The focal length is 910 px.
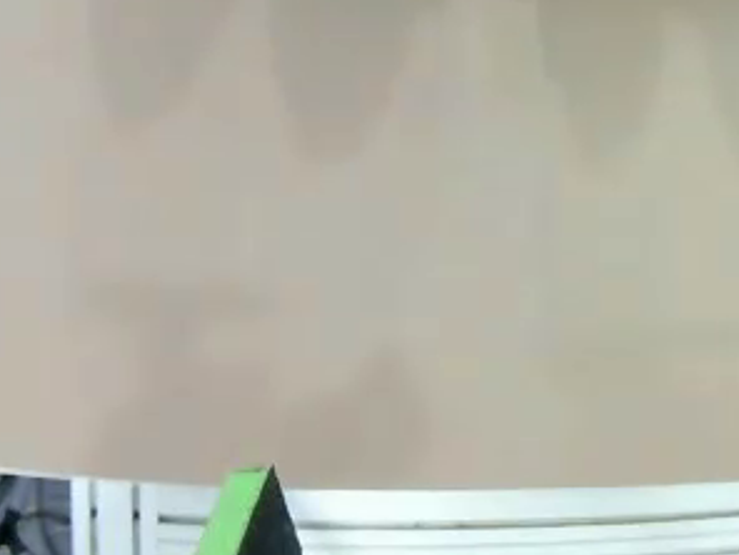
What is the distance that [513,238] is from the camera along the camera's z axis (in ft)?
1.60

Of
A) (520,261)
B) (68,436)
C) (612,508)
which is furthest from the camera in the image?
(612,508)

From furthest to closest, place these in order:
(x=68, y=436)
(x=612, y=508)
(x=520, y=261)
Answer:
(x=612, y=508), (x=520, y=261), (x=68, y=436)

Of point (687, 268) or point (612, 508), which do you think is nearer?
point (687, 268)

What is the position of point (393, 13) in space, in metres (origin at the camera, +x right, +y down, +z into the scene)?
(0.011, -0.145, 0.486)

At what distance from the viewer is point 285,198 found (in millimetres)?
474

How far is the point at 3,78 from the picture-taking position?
0.46m

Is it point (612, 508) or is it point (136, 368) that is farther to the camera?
point (612, 508)

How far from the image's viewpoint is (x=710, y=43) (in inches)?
20.02

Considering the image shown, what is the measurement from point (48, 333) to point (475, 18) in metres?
0.29

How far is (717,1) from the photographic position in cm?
51.0

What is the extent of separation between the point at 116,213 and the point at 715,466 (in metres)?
0.36

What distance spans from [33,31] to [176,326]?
17.7cm

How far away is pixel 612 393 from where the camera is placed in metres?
0.49

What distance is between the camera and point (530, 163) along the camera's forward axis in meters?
0.49

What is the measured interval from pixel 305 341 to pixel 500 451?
0.393ft

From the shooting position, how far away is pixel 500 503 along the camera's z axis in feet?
2.04

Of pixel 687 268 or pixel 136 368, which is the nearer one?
pixel 136 368

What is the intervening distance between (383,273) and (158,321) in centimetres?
12.1

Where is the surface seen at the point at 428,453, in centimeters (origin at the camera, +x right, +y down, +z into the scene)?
(3.0, 9.4, 47.6)

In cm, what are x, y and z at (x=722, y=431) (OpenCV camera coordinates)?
(20.4, 9.3, 49.7)

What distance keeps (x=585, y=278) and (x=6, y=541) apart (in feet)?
3.24

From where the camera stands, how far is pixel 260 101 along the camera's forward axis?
0.47 m
